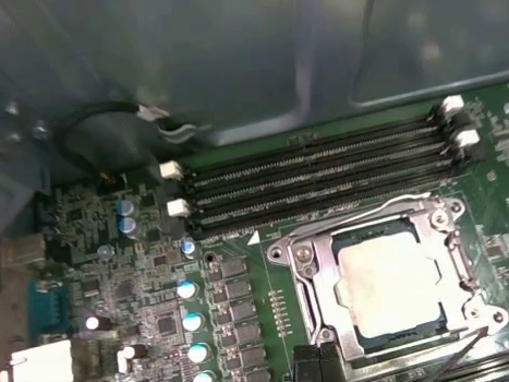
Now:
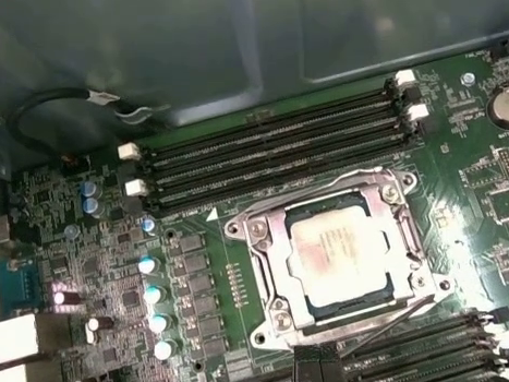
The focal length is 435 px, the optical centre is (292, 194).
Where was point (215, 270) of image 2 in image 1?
[257, 296]
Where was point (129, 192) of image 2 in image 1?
[171, 212]
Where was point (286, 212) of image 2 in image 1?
[332, 237]
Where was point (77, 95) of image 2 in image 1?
[127, 109]
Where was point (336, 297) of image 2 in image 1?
[387, 328]
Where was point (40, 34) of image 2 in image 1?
[105, 43]
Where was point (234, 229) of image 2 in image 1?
[277, 254]
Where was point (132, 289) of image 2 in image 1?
[168, 315]
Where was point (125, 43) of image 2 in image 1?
[186, 56]
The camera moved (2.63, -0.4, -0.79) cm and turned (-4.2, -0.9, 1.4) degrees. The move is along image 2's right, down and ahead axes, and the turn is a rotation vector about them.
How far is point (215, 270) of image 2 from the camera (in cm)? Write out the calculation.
Match in image 1: (257, 296)
Lens distortion: small
Without the rotation = (257, 296) rotated by (4.2, 0.9, -1.4) degrees = (266, 264)
Disparity in x = 266 - 215 = 51 px
Pixels from centre = 266 - 292 = -26 px
Depth = (focal length * move right - pixels from centre * move ahead) / disparity = (435 * 2.63 - (-26) * (-0.79)) / 51 = (1144.05 - 20.54) / 51 = 1123.51 / 51 = 22.0 cm
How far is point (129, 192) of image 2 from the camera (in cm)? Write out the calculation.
Match in image 1: (171, 212)
Lens distortion: small
Without the rotation = (171, 212) rotated by (4.2, 0.9, -1.4) degrees = (178, 183)
Disparity in x = 178 - 129 = 49 px
Pixels from centre = 178 - 292 = -114 px
Depth = (focal length * move right - pixels from centre * move ahead) / disparity = (435 * 2.63 - (-114) * (-0.79)) / 49 = (1144.05 - 90.06) / 49 = 1053.99 / 49 = 21.5 cm
